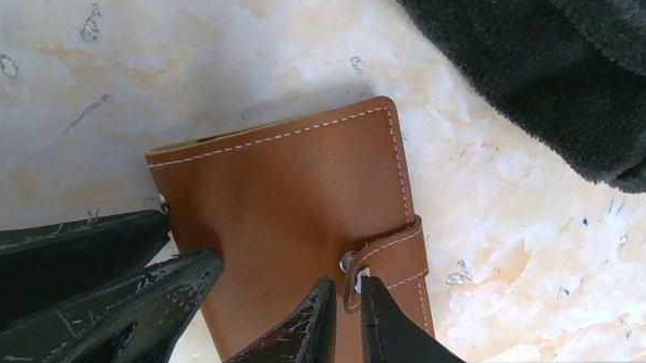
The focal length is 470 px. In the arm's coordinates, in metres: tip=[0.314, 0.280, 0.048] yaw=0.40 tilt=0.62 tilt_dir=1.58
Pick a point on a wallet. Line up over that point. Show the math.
Wallet: at (286, 192)
Where the gripper would land: (342, 271)
Error right in the picture ≈ -0.017 m
Error up in the picture ≈ 0.028 m
Picture right, in the arm's axes = (cos(yaw), sin(yaw)) = (cos(0.40), sin(0.40)) = (0.921, 0.389)
Picture up, in the arm's axes = (-sin(yaw), cos(yaw)) = (-0.389, 0.921)
Move = error right · picture right + error up · picture up = -0.017 · (0.921, 0.389) + 0.028 · (-0.389, 0.921) = (-0.027, 0.019) m
Goal = tip + move = (0.314, 0.280) + (-0.027, 0.019) = (0.287, 0.299) m
Distance to move = √((-0.027)² + 0.019²) = 0.033 m
Lined up before moving (within 0.02 m)? 0.033 ≥ 0.02, so no
